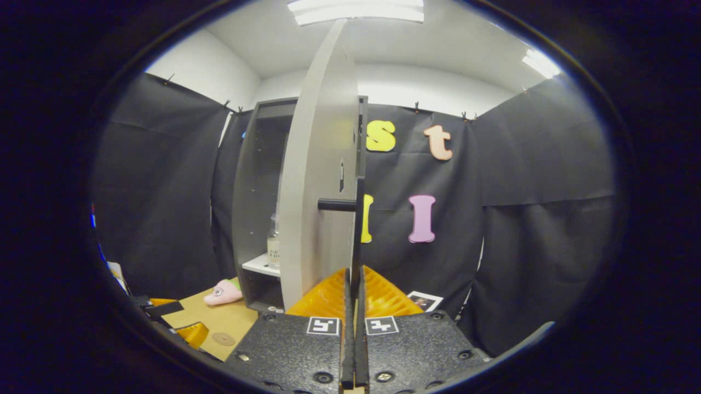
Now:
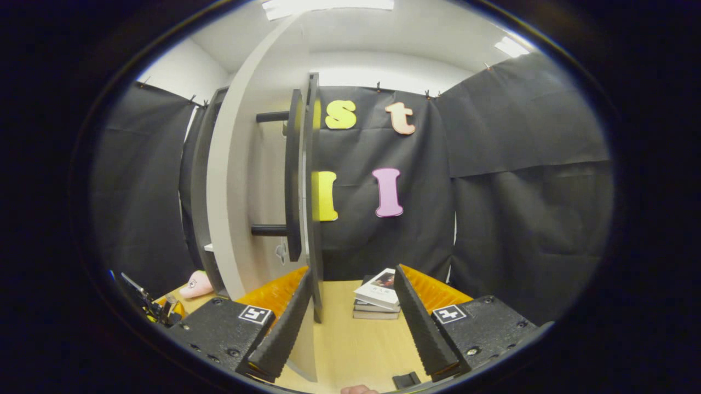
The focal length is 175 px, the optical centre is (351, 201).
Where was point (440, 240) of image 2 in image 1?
[465, 266]
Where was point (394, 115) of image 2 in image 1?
[432, 139]
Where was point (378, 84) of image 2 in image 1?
[416, 104]
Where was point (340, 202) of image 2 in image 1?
[375, 225]
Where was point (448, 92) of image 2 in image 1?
[485, 115]
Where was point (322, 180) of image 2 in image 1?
hidden
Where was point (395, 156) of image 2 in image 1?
[431, 182]
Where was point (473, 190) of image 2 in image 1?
[503, 220]
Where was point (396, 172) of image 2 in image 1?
[432, 199]
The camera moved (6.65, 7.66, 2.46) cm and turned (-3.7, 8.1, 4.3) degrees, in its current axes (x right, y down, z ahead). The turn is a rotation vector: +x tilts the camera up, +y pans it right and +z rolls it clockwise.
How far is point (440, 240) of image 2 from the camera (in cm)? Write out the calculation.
Match in image 1: (465, 266)
Lens distortion: too large to triangulate
Estimated depth ≈ 91.9 cm
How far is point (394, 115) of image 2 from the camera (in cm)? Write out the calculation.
Match in image 1: (432, 139)
Lens distortion: too large to triangulate
Estimated depth ≈ 95.1 cm
